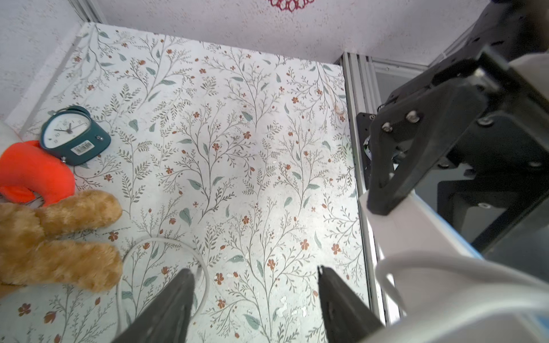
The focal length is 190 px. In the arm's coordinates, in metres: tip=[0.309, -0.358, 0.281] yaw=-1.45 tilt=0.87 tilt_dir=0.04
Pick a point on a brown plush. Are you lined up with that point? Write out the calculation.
Brown plush: pixel (37, 259)
Spot straight below the gripper: (248, 261)
Gap right in the picture: about -0.278 m
Gap up in the picture: about 0.007 m
Picture right, in the arm's axes = (cos(yaw), sin(yaw)) = (cos(-1.45), sin(-1.45)) = (0.121, -0.993)
Picture up, in the arm's axes = (-sin(yaw), cos(yaw)) = (0.993, 0.121)
Move = gap right * picture right + gap up * picture up = -0.278 * (0.121, -0.993) + 0.007 * (0.993, 0.121) = (-0.027, 0.277) m
Goal = tip + move = (0.309, -0.358) + (-0.027, 0.277) = (0.282, -0.081) m
Distance to move = sqrt((-0.027)^2 + 0.277^2) = 0.278 m
Lined up (within 0.02 m)? 0.278 >= 0.02, so no
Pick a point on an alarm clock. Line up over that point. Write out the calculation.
Alarm clock: pixel (75, 139)
Spot straight below the gripper: (248, 261)
Gap right in the picture: about -0.311 m
Gap up in the picture: about 0.189 m
Picture right, in the arm's axes = (cos(yaw), sin(yaw)) = (cos(-1.45), sin(-1.45)) = (0.121, -0.993)
Picture up, in the arm's axes = (-sin(yaw), cos(yaw)) = (0.993, 0.121)
Move = gap right * picture right + gap up * picture up = -0.311 * (0.121, -0.993) + 0.189 * (0.993, 0.121) = (0.150, 0.332) m
Goal = tip + move = (0.309, -0.358) + (0.150, 0.332) = (0.459, -0.026) m
Distance to move = sqrt(0.150^2 + 0.332^2) = 0.364 m
Lined up to begin with (within 0.02 m)? 0.364 >= 0.02, so no
